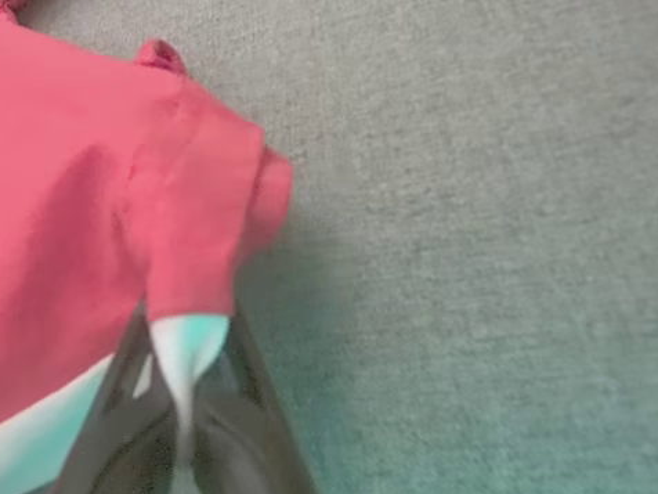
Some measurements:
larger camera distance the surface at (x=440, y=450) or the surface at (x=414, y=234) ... the surface at (x=414, y=234)
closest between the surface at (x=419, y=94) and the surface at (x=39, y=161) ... the surface at (x=39, y=161)
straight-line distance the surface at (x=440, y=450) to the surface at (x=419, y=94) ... 8 cm
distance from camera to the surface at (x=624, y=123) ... 15 cm
